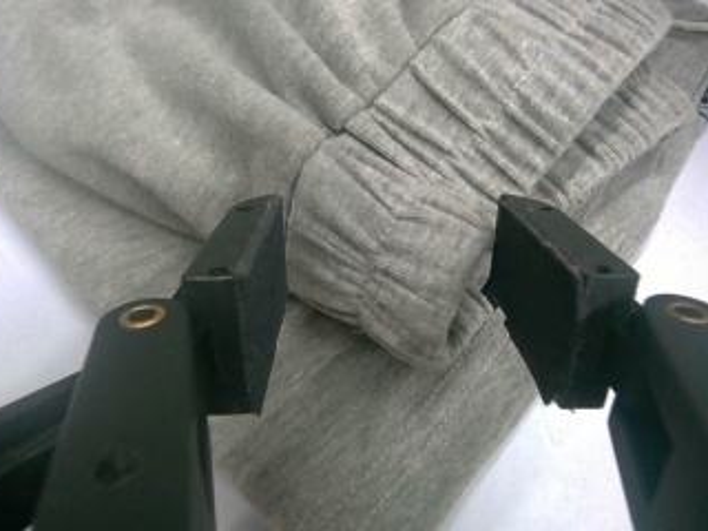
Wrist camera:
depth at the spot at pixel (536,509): 119 mm.
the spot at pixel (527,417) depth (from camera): 127 mm.
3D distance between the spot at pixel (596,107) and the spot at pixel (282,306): 88 mm.
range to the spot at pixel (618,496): 123 mm.
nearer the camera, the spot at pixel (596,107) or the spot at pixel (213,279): The spot at pixel (213,279).
